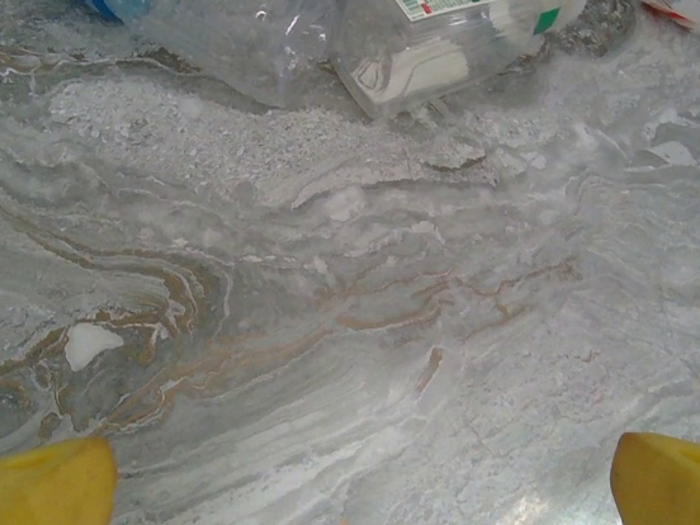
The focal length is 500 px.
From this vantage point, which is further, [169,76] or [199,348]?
[169,76]

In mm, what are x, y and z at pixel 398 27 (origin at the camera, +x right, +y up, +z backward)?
(23, 110, -235)

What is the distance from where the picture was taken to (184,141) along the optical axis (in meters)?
0.248

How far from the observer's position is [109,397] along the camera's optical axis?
197mm

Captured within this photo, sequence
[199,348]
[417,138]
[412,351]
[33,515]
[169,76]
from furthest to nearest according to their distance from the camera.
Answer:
[417,138]
[169,76]
[412,351]
[199,348]
[33,515]

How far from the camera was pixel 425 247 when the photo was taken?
25.7 cm

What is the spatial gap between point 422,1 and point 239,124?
0.354ft

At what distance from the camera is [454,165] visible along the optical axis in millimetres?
281

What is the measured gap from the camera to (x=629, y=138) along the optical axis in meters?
0.324

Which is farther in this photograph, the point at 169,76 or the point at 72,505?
the point at 169,76

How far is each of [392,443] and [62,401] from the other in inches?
5.34

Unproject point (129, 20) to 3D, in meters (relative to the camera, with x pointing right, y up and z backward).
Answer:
(-0.109, 0.120, -0.248)

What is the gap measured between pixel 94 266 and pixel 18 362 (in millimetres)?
47

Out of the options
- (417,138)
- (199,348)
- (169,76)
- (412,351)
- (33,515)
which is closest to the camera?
(33,515)

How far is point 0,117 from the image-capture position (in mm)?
230

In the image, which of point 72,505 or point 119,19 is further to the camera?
point 119,19

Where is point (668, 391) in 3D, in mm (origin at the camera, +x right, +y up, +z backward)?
(170, -68, -259)

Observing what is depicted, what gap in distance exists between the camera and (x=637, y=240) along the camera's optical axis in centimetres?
29.3

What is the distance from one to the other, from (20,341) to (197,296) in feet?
0.230

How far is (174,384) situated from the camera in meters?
0.204

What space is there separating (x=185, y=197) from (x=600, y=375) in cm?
22.6

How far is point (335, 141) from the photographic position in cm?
26.9

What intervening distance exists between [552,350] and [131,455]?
0.200 m
